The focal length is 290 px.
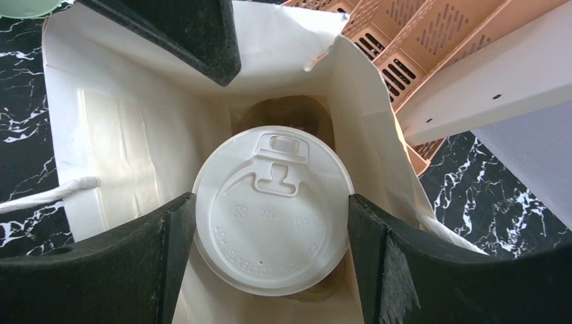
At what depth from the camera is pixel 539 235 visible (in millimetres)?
532

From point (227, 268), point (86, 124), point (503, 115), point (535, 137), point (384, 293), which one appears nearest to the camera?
point (384, 293)

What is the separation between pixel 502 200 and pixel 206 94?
586mm

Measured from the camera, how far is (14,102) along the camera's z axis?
375mm

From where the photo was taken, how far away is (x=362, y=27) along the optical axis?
0.603 metres

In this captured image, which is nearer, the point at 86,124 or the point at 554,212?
the point at 86,124

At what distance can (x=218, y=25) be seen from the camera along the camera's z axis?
110 mm

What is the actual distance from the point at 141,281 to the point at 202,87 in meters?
0.113

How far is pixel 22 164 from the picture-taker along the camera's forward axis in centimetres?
35.1

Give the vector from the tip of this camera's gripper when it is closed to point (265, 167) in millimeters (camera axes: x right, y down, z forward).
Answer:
(-3, -17, 0)

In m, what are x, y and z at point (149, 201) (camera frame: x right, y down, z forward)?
(-0.066, 0.018, 0.140)

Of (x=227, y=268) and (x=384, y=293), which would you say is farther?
(x=227, y=268)

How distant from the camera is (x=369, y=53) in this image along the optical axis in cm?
58.8

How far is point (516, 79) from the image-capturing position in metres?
0.325

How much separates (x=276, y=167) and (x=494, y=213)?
53.7cm

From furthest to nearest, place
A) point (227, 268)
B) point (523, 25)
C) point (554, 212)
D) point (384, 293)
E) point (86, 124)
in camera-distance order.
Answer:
point (554, 212), point (523, 25), point (227, 268), point (86, 124), point (384, 293)

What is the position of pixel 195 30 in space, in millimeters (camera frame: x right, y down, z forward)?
(-34, -51, 109)

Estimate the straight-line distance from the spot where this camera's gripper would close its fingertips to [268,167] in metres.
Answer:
0.016

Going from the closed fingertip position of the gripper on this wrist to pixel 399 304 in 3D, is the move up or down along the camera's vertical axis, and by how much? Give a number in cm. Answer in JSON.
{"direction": "down", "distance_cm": 2.2}

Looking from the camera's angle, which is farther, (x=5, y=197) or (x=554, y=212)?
(x=554, y=212)

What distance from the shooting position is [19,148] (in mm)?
356

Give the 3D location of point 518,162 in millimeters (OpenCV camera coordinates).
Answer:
(454, -5, 566)

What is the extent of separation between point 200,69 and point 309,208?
8.2 cm

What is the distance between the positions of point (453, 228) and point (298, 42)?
48.2 centimetres

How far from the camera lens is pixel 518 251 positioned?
1.653 ft

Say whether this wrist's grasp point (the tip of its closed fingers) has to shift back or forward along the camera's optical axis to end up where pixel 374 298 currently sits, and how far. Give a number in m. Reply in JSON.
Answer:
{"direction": "back", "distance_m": 0.045}

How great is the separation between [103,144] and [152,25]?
53 mm
